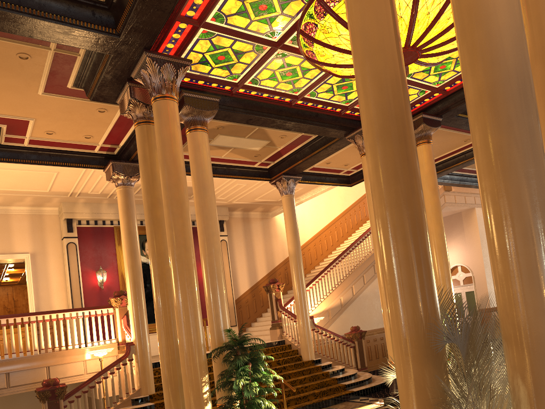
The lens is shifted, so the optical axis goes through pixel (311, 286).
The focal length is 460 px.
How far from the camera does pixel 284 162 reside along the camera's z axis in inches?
473

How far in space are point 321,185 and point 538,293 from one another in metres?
13.4

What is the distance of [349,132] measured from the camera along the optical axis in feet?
32.9

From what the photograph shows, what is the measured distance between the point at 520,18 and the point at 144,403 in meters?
9.17

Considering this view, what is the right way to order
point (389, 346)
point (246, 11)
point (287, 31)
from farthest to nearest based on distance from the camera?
point (389, 346) → point (287, 31) → point (246, 11)

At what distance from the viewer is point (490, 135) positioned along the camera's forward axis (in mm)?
2446

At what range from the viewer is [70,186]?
12.1 metres

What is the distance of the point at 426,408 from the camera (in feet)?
9.72

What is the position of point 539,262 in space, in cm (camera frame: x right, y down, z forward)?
(117, -12, 234)

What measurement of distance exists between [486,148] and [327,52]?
5.08 metres

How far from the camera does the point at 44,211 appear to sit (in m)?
13.5

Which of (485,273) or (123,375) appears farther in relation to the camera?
(485,273)

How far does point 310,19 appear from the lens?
6216mm

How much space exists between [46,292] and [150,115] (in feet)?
28.0

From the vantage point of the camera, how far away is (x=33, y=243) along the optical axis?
43.6 ft

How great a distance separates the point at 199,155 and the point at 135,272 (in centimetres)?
348

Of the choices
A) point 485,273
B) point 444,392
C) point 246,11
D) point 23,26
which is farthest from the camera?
point 485,273

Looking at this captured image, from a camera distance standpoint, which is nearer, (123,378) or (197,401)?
(197,401)

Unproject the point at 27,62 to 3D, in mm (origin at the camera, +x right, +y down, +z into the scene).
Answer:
(-4008, -3171, 6526)

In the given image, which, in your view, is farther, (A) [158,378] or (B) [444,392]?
(A) [158,378]

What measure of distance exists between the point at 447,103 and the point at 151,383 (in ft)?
27.7

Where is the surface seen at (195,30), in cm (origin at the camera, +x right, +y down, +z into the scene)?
(-158, -346, 625)

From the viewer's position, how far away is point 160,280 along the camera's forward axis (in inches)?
271
